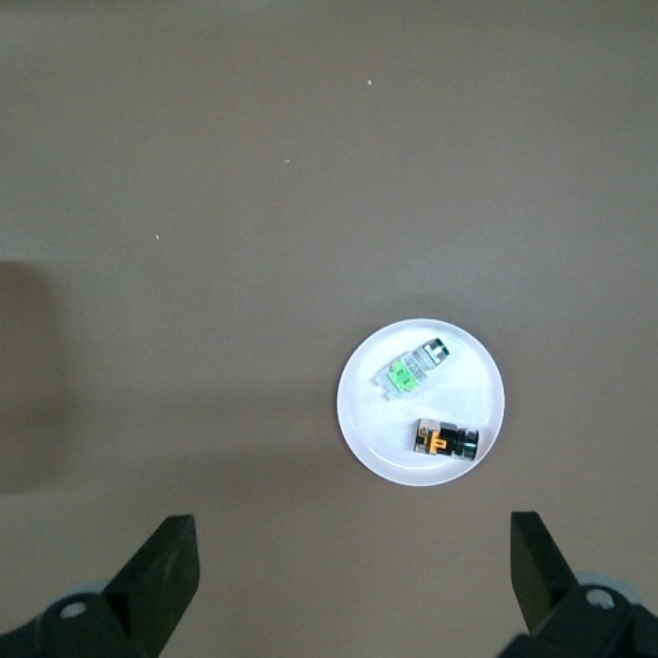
fingertips to the plate @ (463,393), forward component along the gripper's axis only? -> 0.429 metres
Which way is the plate @ (463,393), left or right of the gripper jaws? -> Right
